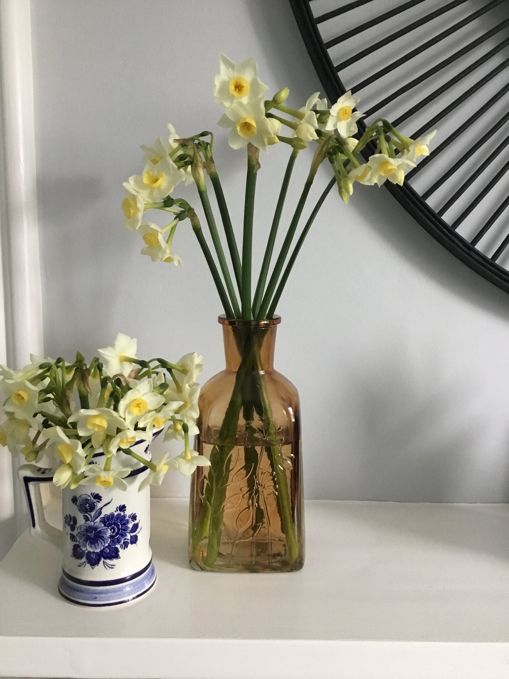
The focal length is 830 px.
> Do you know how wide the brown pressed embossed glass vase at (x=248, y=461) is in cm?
around 8.0 cm
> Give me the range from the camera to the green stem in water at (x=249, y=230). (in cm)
around 63.5 cm
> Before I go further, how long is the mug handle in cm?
around 6.9 cm
